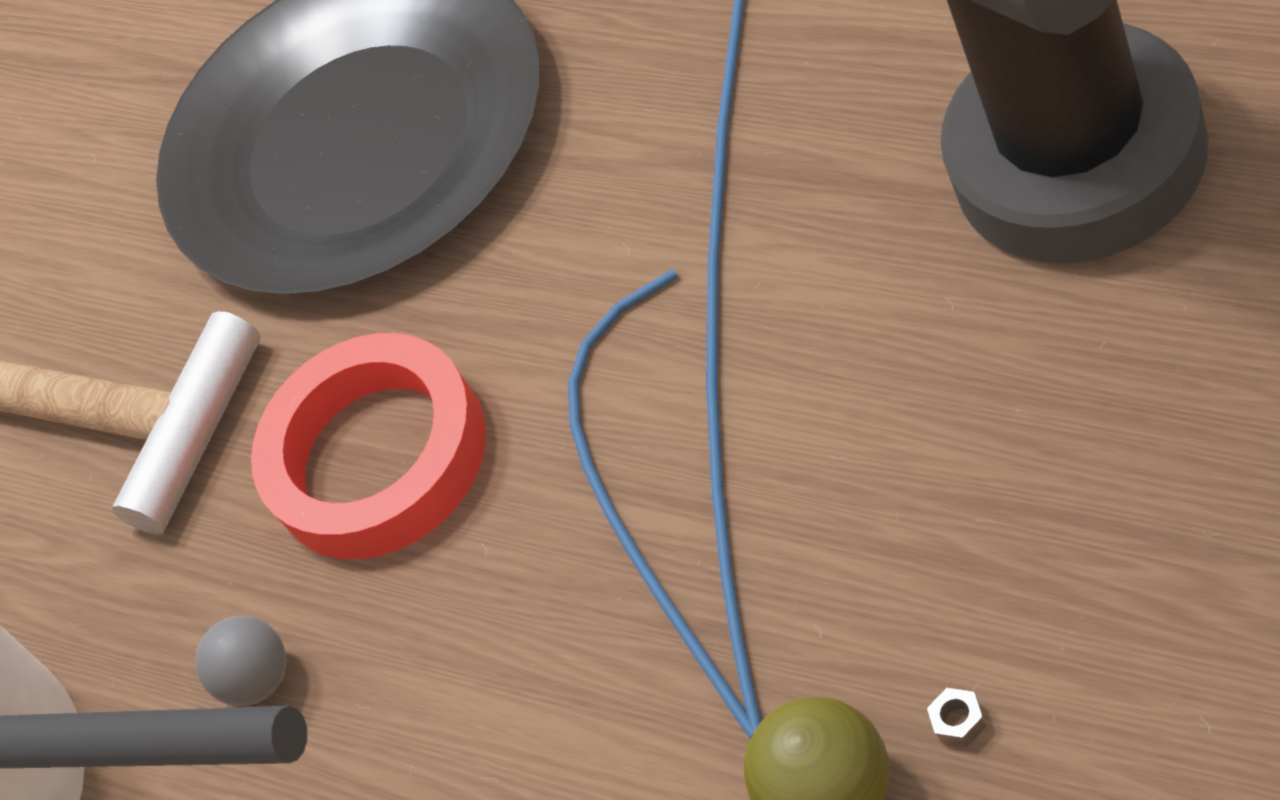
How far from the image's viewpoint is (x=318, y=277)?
3.935ft

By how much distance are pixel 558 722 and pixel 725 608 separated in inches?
3.38

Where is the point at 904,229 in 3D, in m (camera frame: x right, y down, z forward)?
(0.121, -0.078, 1.120)

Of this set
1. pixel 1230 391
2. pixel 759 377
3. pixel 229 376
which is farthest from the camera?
pixel 229 376

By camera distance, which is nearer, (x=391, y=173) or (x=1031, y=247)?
(x=1031, y=247)

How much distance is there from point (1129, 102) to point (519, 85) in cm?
32.4

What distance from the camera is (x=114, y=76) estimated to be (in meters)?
1.353

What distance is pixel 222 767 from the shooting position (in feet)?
3.562

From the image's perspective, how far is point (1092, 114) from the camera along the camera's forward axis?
1.033 meters

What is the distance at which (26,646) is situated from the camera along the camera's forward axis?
115.9cm

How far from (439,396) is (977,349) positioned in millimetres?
246

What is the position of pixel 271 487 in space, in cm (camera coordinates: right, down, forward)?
(-16.9, 4.0, 113.0)

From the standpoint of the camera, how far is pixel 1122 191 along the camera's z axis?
1048 mm

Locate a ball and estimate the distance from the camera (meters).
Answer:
(816, 754), 0.932 meters

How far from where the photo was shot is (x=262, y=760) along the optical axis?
3.089ft

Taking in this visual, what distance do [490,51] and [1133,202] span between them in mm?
363

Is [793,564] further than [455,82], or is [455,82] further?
[455,82]

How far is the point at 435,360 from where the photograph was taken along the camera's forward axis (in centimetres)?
113.8
